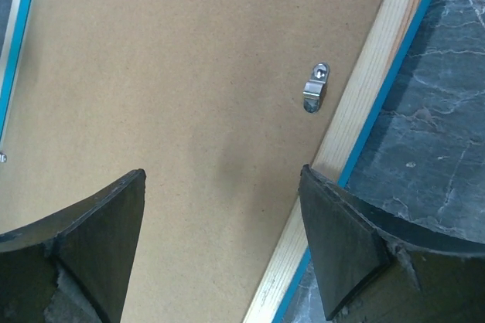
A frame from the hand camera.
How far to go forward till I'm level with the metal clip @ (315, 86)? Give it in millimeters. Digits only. 34
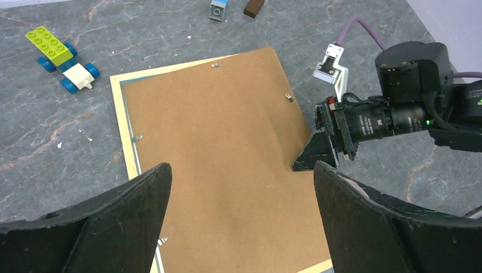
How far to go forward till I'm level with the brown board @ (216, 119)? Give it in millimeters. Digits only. 233
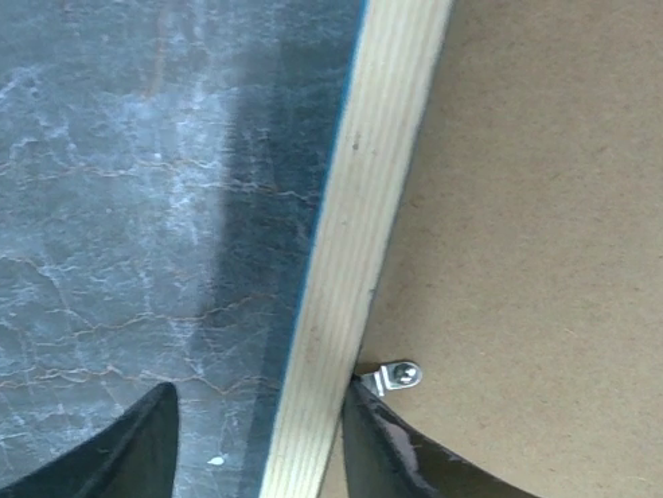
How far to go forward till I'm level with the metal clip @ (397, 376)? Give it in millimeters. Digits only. 8
